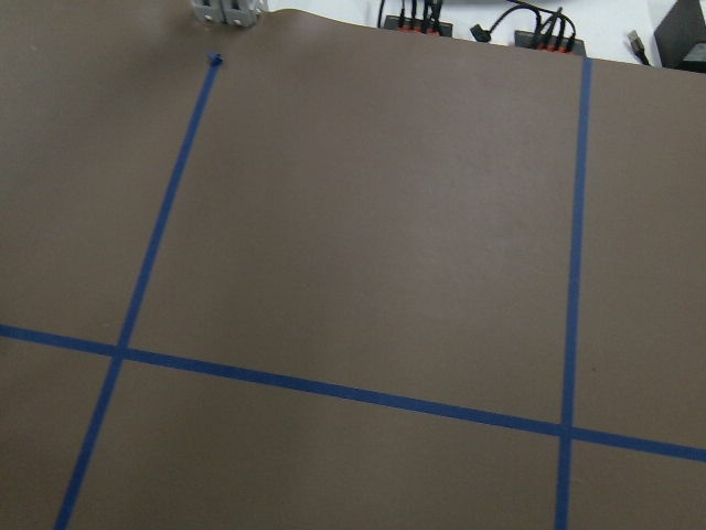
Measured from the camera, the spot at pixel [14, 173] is 51 cm away.
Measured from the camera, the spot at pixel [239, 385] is 44 cm away.
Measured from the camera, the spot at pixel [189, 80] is 55 cm away.
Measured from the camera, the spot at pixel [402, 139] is 52 cm away.
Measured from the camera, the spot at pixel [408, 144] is 52 cm away.
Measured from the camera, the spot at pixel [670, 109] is 54 cm away.
